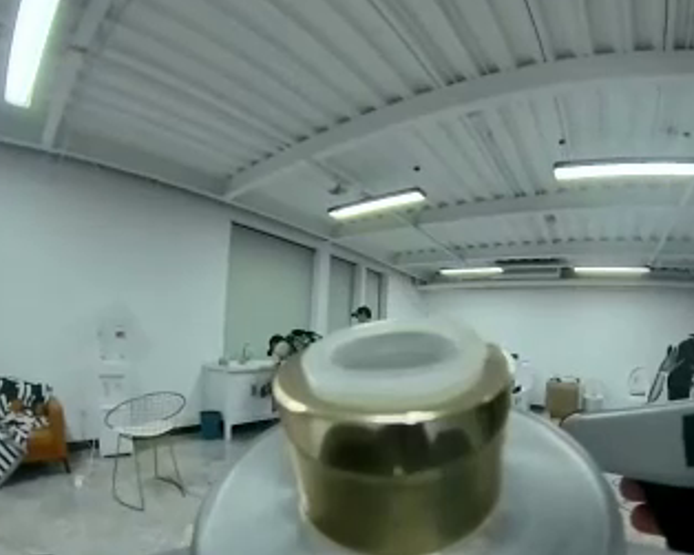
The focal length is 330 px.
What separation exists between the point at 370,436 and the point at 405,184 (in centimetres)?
380.5

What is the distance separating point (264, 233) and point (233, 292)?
92.8cm

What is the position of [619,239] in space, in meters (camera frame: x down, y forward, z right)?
(-0.773, 4.006, 3.849)

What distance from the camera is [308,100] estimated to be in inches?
99.27

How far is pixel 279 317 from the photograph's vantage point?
456.8cm

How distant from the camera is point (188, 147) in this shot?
122.77 inches

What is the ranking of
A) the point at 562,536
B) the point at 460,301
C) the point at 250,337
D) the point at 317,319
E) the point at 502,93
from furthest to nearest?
the point at 460,301 > the point at 317,319 > the point at 250,337 > the point at 502,93 > the point at 562,536

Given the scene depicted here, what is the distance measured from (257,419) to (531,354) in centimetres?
485.0

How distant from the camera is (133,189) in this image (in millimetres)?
3188

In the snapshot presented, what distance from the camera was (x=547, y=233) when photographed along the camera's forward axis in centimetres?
437.9

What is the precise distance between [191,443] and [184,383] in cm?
64.4

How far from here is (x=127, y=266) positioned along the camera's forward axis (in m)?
3.06

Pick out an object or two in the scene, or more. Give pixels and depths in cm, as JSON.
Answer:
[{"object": "single container", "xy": [407, 469], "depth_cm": 7.0}]

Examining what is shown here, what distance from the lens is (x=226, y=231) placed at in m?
3.98

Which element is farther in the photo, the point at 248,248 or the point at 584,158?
the point at 248,248

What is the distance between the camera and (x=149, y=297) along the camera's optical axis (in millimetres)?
3184

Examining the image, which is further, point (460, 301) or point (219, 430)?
point (460, 301)

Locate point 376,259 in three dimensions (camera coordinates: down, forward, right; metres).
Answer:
(-0.322, 6.046, 0.524)
